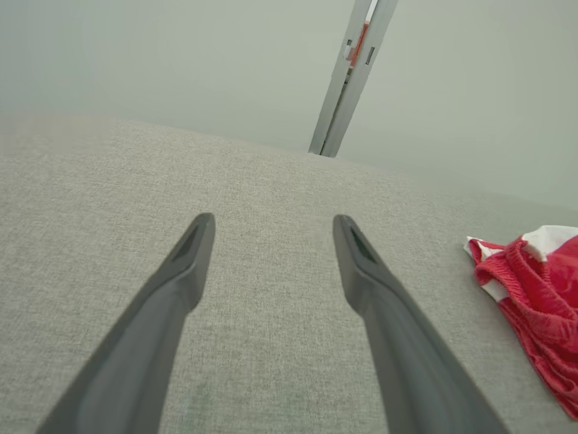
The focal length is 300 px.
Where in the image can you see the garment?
[572, 301]

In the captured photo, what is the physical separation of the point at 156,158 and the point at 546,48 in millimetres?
834

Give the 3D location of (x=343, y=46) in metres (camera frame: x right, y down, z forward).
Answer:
(0.115, -0.358, 0.610)

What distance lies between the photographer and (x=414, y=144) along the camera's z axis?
2.489 feet

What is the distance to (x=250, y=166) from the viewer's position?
1.134 feet

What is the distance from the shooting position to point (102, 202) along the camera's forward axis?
9.22 inches

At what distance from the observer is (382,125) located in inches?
28.39

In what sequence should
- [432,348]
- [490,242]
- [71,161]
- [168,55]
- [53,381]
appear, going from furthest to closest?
[168,55] → [490,242] → [71,161] → [53,381] → [432,348]

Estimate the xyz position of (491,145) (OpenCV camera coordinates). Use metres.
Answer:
(0.517, -0.183, 0.774)

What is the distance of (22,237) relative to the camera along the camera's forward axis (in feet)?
0.622

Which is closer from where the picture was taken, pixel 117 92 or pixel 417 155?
pixel 117 92

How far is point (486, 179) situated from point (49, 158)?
96.7 centimetres

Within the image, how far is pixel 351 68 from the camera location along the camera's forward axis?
25.52 inches

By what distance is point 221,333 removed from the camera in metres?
0.179

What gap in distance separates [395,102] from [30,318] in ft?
2.432

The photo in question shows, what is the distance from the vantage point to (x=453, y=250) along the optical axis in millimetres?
306

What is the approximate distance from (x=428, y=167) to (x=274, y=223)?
0.672 meters

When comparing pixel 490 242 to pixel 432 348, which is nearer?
pixel 432 348
